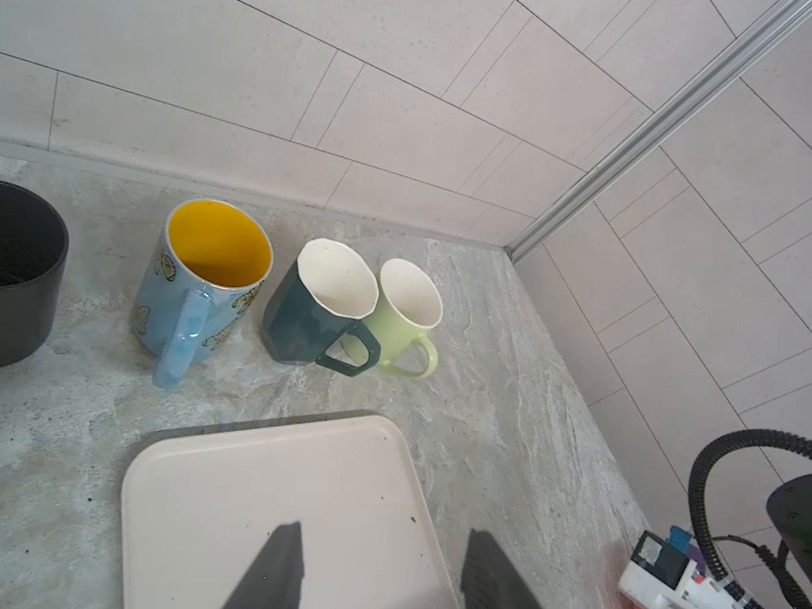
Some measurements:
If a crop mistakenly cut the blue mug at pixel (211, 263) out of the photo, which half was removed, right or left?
left
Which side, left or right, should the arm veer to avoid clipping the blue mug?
right
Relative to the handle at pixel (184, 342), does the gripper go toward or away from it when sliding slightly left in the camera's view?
toward
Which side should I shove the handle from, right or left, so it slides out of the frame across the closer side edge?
right
